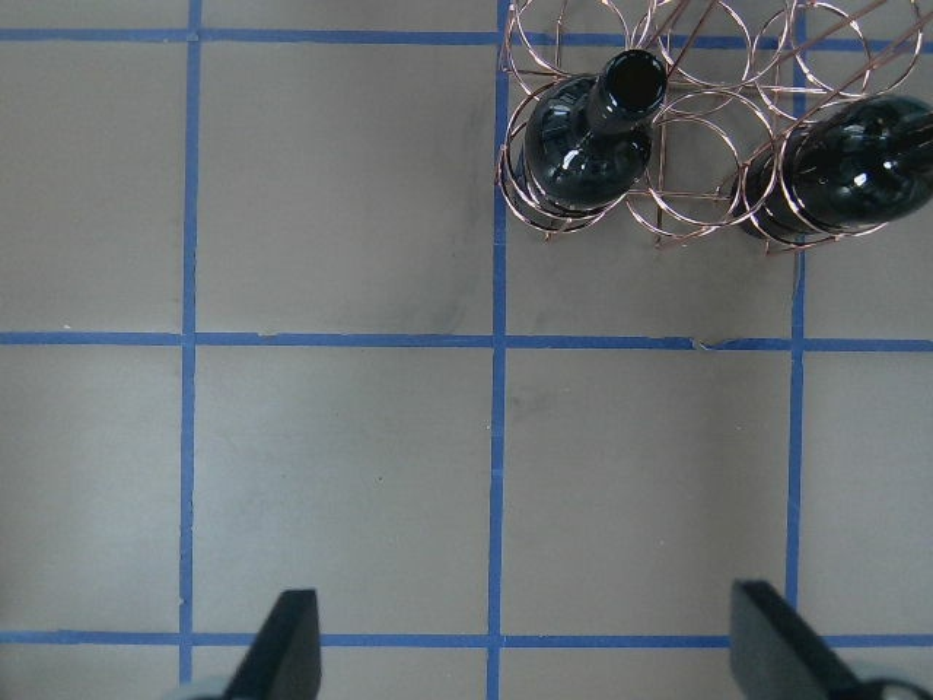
Please give the horizontal and the vertical move that line up the jaws with the bottle at x=856, y=166. Answer in centimeters. Just the number. Use signs: + is left and up.

(-20.1, +13.9)

Quick check: fingertips to the bottle at x=856, y=166, along the approach axis, how far in centimeters? Just the number.

22.3

